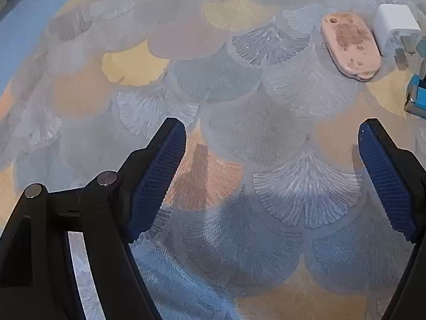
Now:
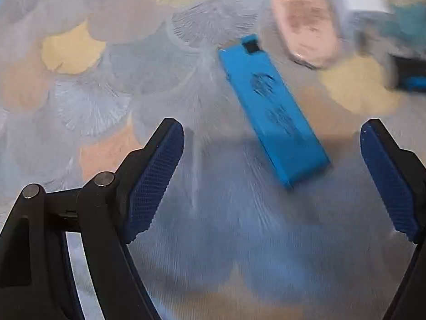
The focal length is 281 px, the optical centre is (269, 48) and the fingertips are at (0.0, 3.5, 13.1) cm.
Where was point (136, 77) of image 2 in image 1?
[203, 89]
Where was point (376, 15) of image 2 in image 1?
[414, 33]
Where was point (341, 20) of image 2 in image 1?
[383, 40]
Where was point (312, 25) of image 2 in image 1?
[358, 44]
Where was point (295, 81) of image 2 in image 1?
[348, 92]
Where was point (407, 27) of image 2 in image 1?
out of view
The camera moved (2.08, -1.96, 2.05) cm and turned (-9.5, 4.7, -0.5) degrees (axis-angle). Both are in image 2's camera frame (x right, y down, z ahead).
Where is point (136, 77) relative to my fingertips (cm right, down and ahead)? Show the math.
Same point in image 1: (203, 89)
Lens distortion: too large to triangulate
Depth by eye ≈ 14.9 cm
Right of the camera ≈ -7.7 cm
Down from the camera ≈ 1.7 cm
Offset = (right, down, depth) − fingertips = (-7.7, 1.7, 14.9) − (0.0, 3.5, 13.1) = (-7.7, -1.8, 1.8) cm
Between the fingers? no
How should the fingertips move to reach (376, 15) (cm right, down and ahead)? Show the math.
Same point in image 1: (414, 33)
Lens distortion: noticeable, but triangulation still works here
Corrected for the turn = (414, 33) rotated by (9.5, -4.7, 0.5) degrees = (389, -12)
Parallax in y = -12 − 15 = -27 px
Pixels from centre = -12 − 48 = -60 px
Depth = (focal length × move down − pixels from centre × move ahead) ÷ parallax = (281 × (-1.96) − (-60) × 2.05) ÷ (-27) = (-550.76 − (-123)) ÷ (-27) = -427.76 ÷ (-27) = 15.8 cm
Right of the camera ≈ 6.4 cm
Down from the camera ≈ -2.0 cm
Offset = (right, down, depth) − fingertips = (6.4, -2.0, 15.8) − (0.0, 3.5, 13.1) = (6.4, -5.5, 2.7) cm
Between the fingers? no
